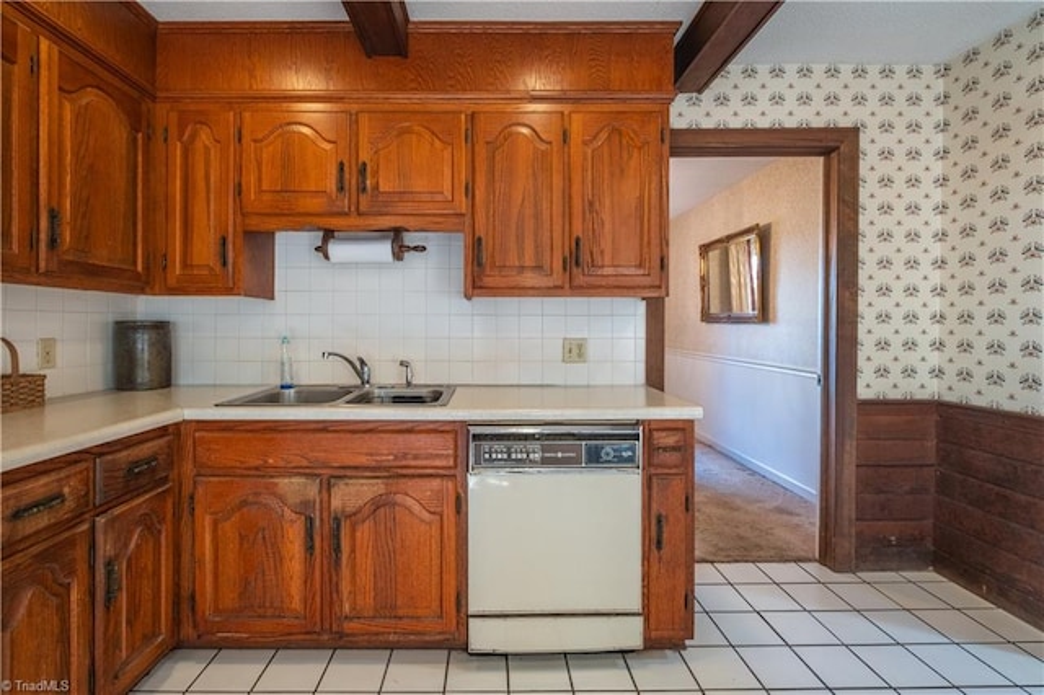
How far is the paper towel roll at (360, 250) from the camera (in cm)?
232.0
